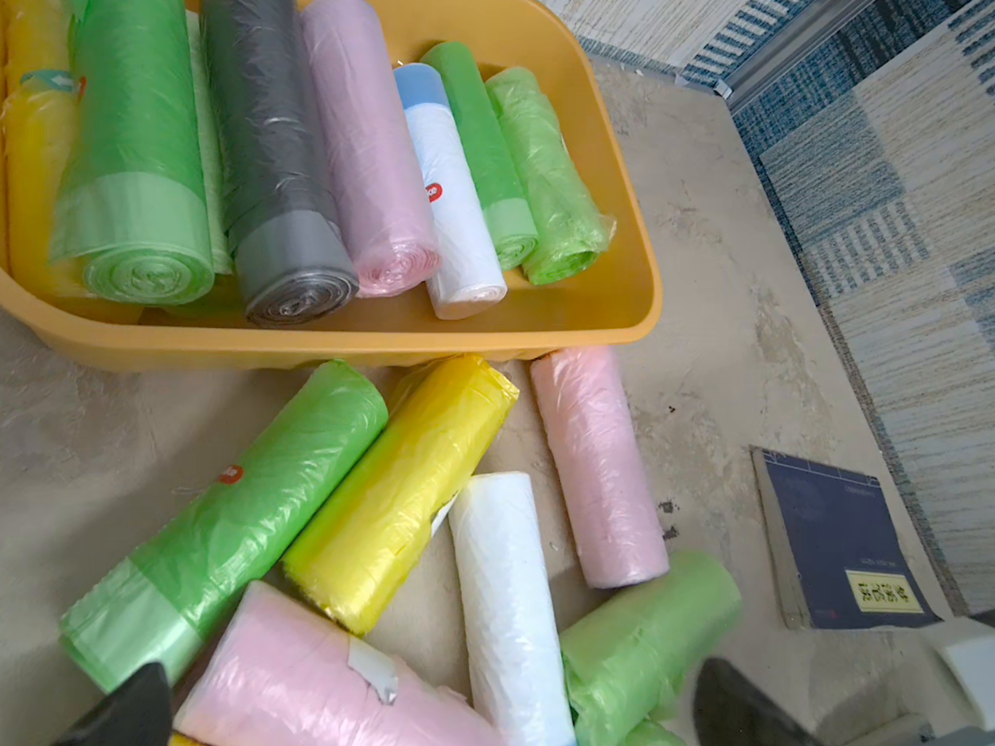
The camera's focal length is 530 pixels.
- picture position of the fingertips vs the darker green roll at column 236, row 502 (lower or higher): lower
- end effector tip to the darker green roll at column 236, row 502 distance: 14.0 cm
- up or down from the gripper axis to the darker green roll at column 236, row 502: down
